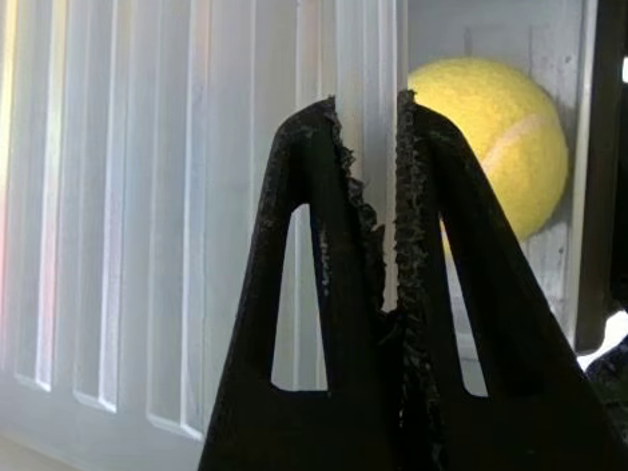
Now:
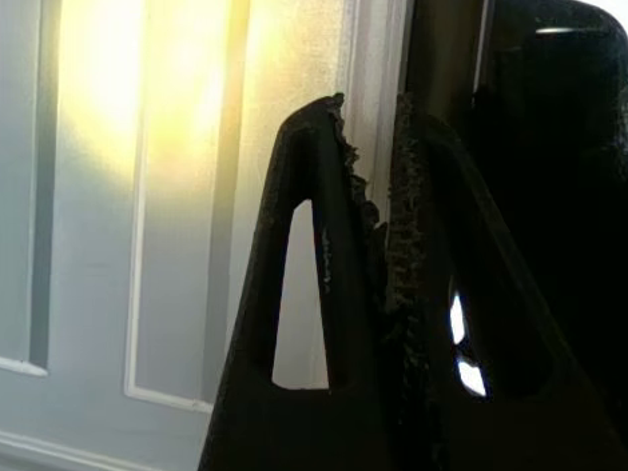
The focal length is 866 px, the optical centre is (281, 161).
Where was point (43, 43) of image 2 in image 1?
hidden
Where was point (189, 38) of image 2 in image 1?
hidden
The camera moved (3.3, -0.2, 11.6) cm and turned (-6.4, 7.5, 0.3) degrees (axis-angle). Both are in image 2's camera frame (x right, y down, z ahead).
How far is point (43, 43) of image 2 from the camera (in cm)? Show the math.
In image 1: hidden, so can't triangulate
Depth by eye ~ 15.7 cm
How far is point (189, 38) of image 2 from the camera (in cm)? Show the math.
In image 1: hidden, so can't triangulate
Depth by eye ~ 15.1 cm
